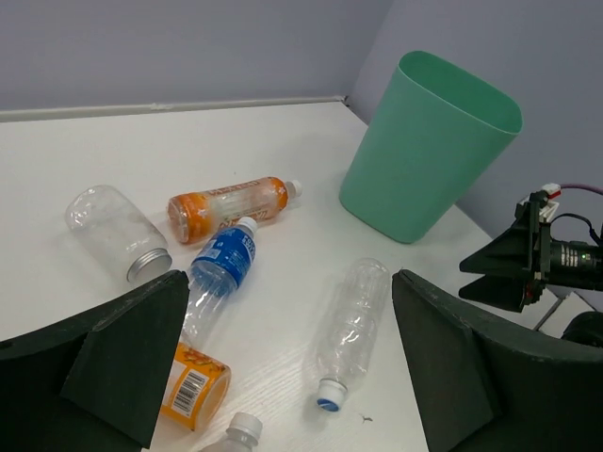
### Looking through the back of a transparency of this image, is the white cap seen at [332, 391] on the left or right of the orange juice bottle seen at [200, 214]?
left

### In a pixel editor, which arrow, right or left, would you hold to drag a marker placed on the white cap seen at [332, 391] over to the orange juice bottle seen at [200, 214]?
left

